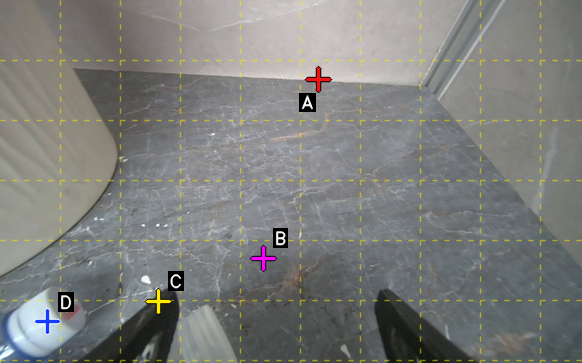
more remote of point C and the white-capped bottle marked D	The white-capped bottle marked D.
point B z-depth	18.0 centimeters.
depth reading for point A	41.4 centimeters.
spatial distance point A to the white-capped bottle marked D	45.6 centimeters.
